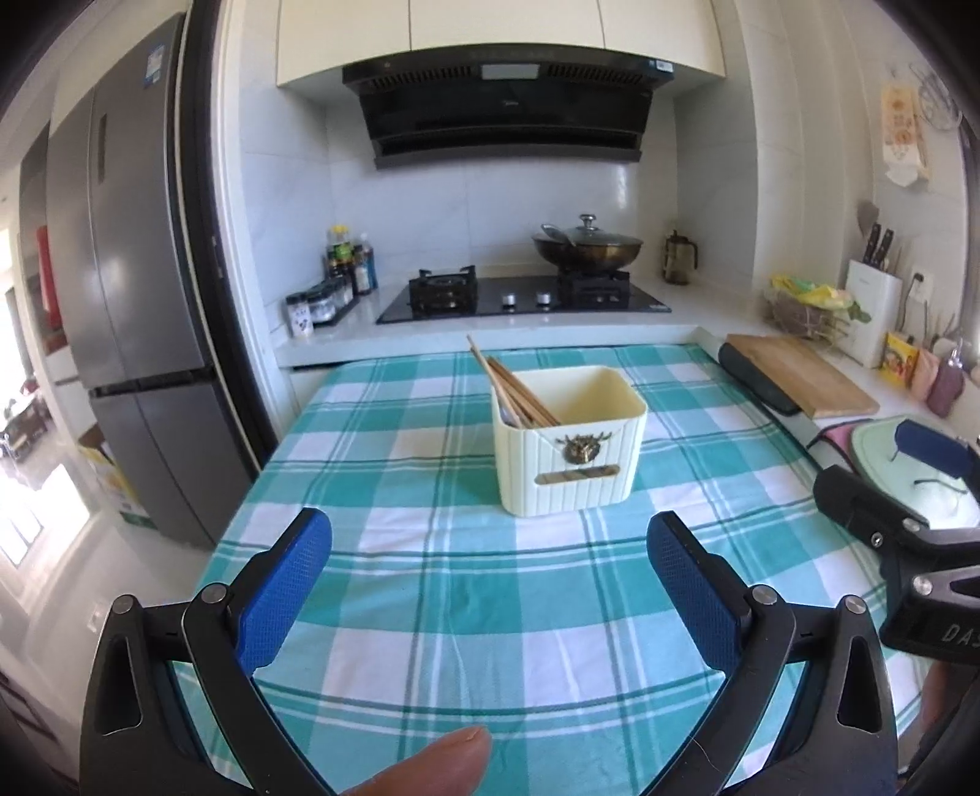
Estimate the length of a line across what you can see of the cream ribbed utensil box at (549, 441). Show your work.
True span ≈ 15.8 cm
Opposite edges: (495, 446), (643, 434)
Span in the image = √((643 - 495)² + (446 - 434)²) = 148 px
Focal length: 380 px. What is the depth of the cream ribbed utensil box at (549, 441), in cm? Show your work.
Depth = focal length × true span / span in the image = 380 × 15.8 / 148 = 40.6 cm
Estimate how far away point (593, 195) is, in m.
1.143
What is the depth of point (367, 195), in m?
1.133
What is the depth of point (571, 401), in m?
0.481
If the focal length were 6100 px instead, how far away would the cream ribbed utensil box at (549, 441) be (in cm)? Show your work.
Depth = focal length × true span / span in the image = 6100 × 15.8 / 148 = 651.2 cm
